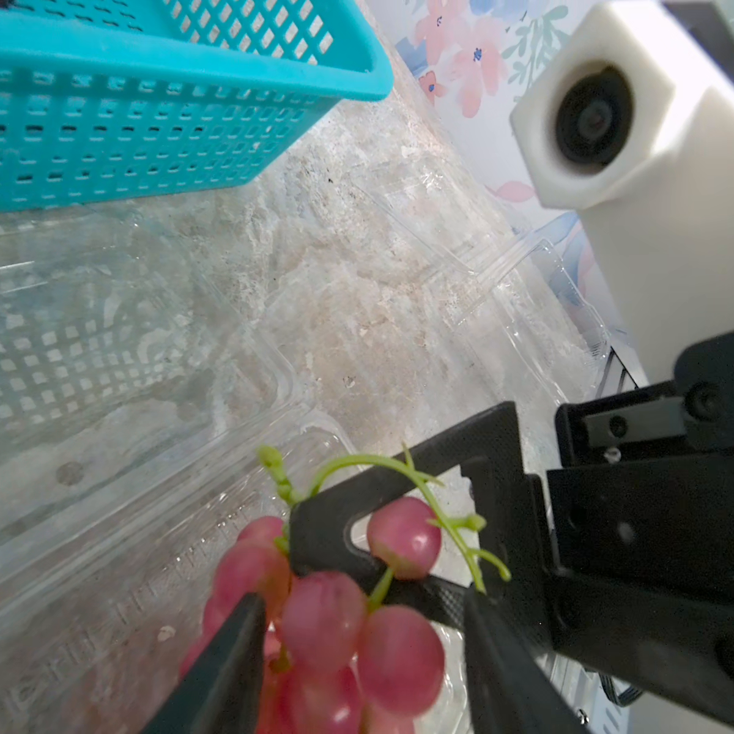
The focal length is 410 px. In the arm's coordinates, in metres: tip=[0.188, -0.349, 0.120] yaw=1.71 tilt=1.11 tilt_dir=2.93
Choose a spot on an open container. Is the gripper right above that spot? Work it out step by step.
Open container: at (74, 571)
Spot straight below the gripper: (218, 620)
Gap right in the picture ≈ -0.057 m
Gap up in the picture ≈ 0.014 m
Picture right, in the arm's axes = (cos(yaw), sin(yaw)) = (cos(1.71), sin(1.71)) = (-0.139, 0.990)
Picture up, in the arm's axes = (-sin(yaw), cos(yaw)) = (-0.990, -0.139)
Move = gap right × picture right + gap up × picture up = -0.057 × (-0.139, 0.990) + 0.014 × (-0.990, -0.139) = (-0.006, -0.058) m
Target = tip + move = (0.188, -0.349) + (-0.006, -0.058) = (0.182, -0.407) m
Distance to move = √((-0.006)² + (-0.058)²) = 0.058 m
Lined up (within 0.02 m)? 0.058 ≥ 0.02, so no
